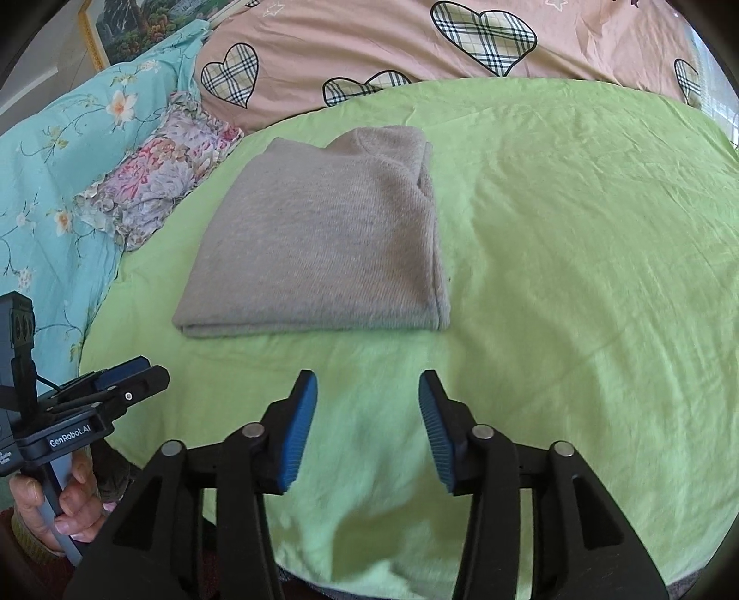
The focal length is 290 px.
### Camera-to-spot at <207, 218> range?
Close to 41.9cm.

### The spot at <337, 455> — depth?
Close to 14.4cm.

### Distance of the grey knitted garment located at <323, 249> from the lens?
That's 20.6cm.

### how much deeper in the frame is the floral pillow located at <162, 175> than the green sheet located at <577, 258>
Roughly 34.7cm farther from the camera.

### the depth at the spot at <442, 373>?
15.9cm from the camera.

### What's the camera's distance to the spot at <182, 407>?
About 18.6cm.

### How far back from the lens is the spot at <351, 244>?
Around 20.2cm.

